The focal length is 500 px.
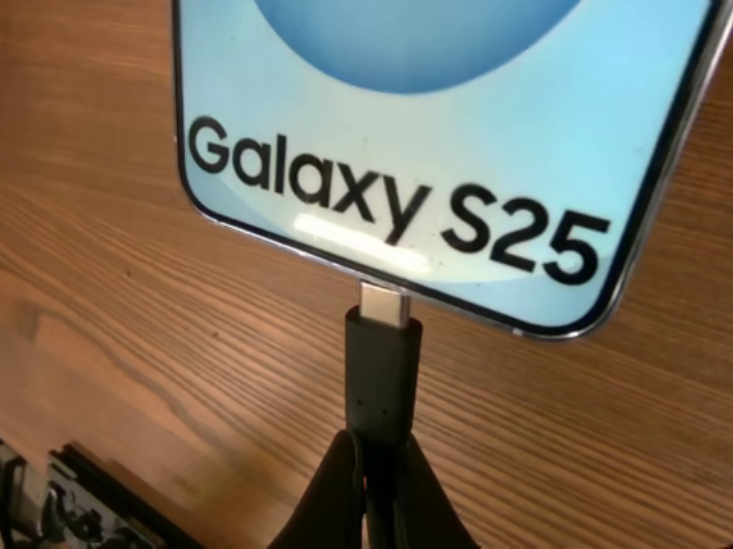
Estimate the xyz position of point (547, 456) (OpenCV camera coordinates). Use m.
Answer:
(0.095, 0.096, 0.258)

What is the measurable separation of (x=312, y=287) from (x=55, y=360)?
1.017 feet

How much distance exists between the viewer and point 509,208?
2.39 inches

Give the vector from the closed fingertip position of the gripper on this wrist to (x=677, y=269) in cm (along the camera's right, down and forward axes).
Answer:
(14.0, -3.7, 12.6)

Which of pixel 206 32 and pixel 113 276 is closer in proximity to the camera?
pixel 206 32

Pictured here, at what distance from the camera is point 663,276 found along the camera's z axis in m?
0.224

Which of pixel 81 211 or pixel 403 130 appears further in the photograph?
pixel 81 211

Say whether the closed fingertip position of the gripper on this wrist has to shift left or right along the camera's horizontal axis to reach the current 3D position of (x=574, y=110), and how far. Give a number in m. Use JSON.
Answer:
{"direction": "right", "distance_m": 0.021}

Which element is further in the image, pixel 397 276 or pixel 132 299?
pixel 132 299

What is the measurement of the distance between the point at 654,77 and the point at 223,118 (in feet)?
0.185

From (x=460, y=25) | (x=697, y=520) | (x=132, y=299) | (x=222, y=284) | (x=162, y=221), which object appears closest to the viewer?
(x=460, y=25)

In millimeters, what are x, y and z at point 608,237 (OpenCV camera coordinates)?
(28, -4, 57)

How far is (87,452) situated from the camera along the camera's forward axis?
46.3cm

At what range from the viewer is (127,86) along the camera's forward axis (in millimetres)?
385

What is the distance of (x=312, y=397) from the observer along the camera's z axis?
1.080 ft

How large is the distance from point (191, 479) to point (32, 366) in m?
0.226

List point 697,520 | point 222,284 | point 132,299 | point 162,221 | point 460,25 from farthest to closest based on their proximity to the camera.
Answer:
point 132,299 → point 162,221 → point 222,284 → point 697,520 → point 460,25

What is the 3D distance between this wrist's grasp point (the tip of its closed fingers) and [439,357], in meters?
0.192

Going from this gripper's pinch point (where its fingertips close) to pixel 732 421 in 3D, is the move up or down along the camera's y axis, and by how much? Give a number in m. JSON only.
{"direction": "down", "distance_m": 0.032}

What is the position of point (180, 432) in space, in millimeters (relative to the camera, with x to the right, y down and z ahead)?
(-148, 126, 397)

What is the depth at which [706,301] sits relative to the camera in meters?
0.217

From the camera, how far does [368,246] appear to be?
71 mm

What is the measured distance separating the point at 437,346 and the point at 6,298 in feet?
1.510

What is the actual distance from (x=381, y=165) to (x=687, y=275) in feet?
0.690

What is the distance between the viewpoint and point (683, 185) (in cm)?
21.6

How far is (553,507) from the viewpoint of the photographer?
259 mm

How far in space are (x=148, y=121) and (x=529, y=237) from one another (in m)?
0.384
